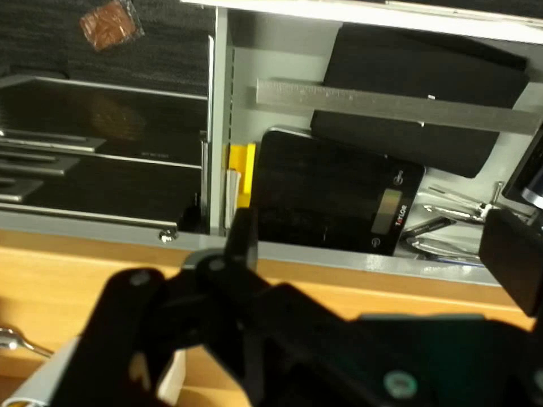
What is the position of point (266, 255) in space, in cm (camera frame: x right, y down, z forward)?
(-0.5, 6.4, 50.5)

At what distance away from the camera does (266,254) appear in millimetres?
507

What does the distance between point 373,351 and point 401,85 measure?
421 millimetres

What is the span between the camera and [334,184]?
0.527 metres

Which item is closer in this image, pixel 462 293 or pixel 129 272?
pixel 129 272

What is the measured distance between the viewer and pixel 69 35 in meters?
1.247

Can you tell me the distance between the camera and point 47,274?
1.533 feet

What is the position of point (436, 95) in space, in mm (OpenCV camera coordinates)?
(181, -119, 445)

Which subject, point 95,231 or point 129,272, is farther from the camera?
point 95,231

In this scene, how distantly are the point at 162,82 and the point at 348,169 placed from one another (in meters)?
0.918

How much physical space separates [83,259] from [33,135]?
1.290 feet

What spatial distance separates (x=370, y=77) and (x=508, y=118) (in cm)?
16.2

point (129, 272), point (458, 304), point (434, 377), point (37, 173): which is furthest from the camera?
point (37, 173)

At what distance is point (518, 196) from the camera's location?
517 mm

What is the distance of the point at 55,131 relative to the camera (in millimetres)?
783

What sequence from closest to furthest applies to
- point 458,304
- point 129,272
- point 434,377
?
point 434,377, point 129,272, point 458,304

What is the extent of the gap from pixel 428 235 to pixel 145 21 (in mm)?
1035

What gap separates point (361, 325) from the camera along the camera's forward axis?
0.274 ft

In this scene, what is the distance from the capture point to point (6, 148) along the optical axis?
0.683 meters

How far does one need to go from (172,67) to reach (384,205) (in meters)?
0.933

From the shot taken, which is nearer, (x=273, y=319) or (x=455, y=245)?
(x=273, y=319)

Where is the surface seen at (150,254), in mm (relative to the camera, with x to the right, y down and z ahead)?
(-134, 57, 473)

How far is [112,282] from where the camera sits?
0.349 feet
